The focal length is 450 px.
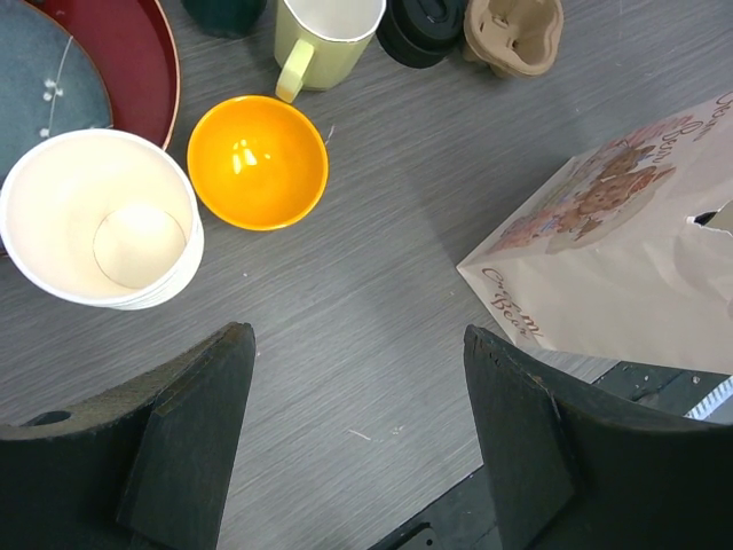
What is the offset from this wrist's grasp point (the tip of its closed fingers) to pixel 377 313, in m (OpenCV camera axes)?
(0.013, 0.017, 0.297)

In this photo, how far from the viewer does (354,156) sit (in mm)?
450

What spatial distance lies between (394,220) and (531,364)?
0.362 m

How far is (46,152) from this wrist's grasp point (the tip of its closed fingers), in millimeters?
186

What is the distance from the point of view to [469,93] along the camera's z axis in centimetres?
49.4

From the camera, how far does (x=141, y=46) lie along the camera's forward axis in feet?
1.279

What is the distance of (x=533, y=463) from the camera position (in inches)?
3.51

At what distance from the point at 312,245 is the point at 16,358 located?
0.845 ft

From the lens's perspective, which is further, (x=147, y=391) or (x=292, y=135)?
(x=292, y=135)

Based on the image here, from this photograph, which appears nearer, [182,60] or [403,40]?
[182,60]

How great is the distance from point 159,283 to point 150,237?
0.110 meters

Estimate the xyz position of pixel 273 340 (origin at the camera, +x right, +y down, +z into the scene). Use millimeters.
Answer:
(-87, 58, 415)

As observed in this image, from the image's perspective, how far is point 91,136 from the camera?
223 mm

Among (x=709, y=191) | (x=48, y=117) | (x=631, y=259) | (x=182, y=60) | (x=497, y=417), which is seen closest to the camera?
(x=497, y=417)

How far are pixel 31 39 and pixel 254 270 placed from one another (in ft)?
0.826

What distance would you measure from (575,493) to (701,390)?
63.5cm

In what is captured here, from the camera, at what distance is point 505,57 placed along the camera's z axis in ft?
1.459

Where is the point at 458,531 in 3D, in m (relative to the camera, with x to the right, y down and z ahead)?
(0.093, 0.258, 0.454)

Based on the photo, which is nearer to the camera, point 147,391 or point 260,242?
point 147,391

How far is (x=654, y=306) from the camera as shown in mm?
294

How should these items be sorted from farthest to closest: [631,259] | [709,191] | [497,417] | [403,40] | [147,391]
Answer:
[403,40], [631,259], [709,191], [497,417], [147,391]

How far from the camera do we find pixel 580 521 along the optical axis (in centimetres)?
7.2

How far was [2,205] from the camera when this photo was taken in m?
0.210

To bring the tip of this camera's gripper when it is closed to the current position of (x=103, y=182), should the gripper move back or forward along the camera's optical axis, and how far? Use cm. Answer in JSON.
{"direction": "forward", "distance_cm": 12.0}

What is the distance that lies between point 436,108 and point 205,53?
0.236m

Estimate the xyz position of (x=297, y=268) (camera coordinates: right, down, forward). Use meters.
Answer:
(-0.066, -0.008, 0.426)

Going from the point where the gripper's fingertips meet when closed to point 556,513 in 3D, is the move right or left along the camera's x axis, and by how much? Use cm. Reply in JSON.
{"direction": "right", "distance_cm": 3.7}
